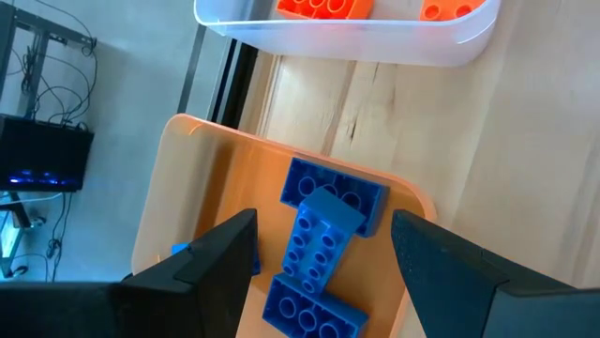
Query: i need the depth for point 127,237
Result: 197.4 centimeters
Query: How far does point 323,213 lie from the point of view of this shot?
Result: 16.3 centimeters
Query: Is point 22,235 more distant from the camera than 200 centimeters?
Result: yes
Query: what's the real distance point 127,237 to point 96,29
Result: 170.3 centimeters
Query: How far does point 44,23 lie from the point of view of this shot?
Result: 224.4 centimeters
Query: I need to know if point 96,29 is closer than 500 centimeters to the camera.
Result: yes
